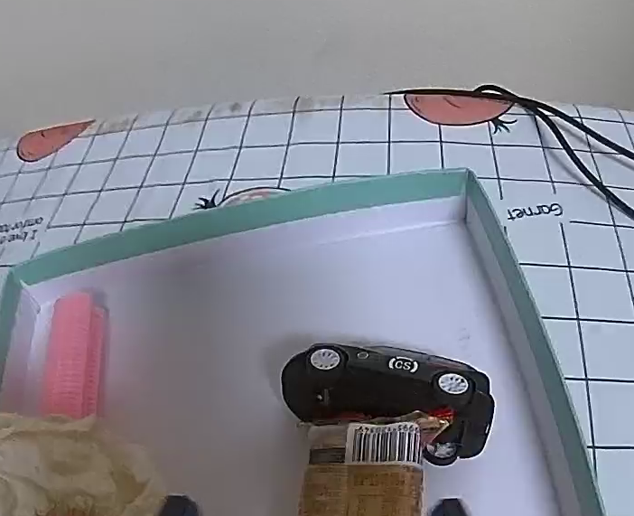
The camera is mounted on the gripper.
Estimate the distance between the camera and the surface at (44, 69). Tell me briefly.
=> Looks like 0.415 m.
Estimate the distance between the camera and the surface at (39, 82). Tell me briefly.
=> Depth: 0.425 m.
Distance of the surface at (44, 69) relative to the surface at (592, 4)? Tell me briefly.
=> Around 0.420 m, point to point.
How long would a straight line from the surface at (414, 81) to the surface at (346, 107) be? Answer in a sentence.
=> It's about 0.082 m.
